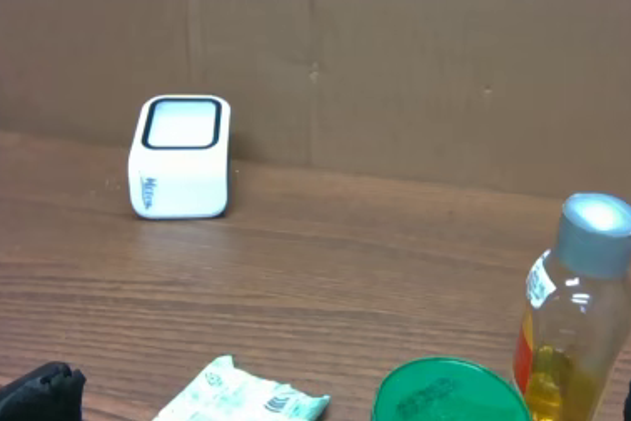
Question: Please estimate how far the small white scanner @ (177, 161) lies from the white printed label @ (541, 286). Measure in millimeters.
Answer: Close to 375 millimeters.

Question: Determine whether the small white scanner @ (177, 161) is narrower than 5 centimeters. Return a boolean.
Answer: false

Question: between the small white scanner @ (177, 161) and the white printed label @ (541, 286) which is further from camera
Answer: The small white scanner is deeper.

